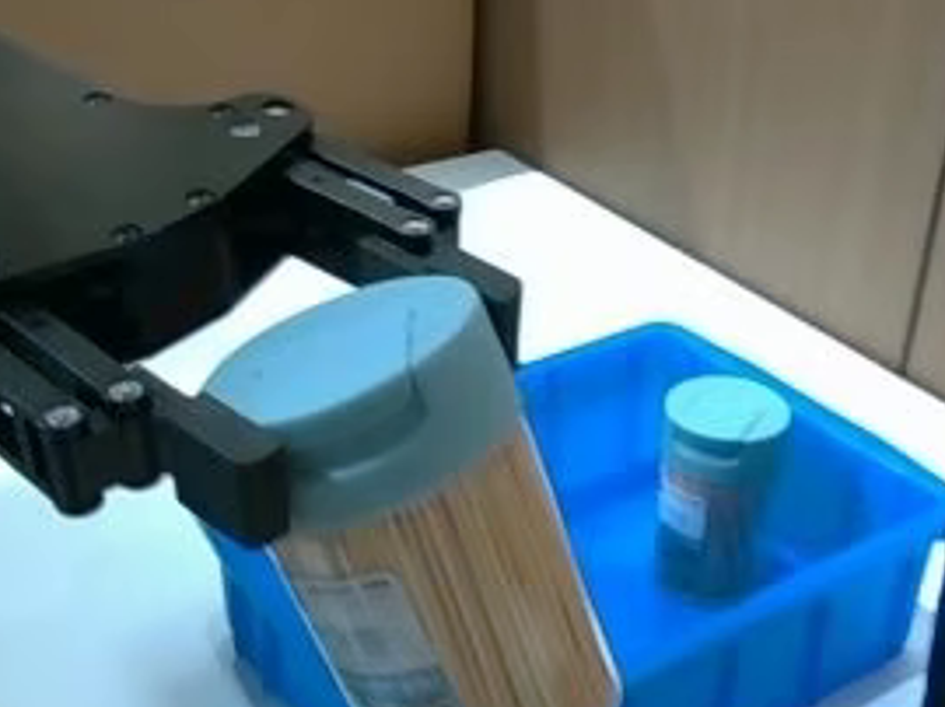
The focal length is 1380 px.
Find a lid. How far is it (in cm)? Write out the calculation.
Pixel: (386, 383)
Edges: (282, 444), (495, 337)
Apparent size = √((495 − 282)² + (444 − 337)²) = 238 px
Physical size ≈ 3.7 cm
Depth = focal length × physical size ÷ apparent size = 1380 × 3.7 ÷ 238 = 21.5 cm
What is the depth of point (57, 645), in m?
0.521
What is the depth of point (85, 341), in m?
0.234
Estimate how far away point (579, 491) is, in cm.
61.6
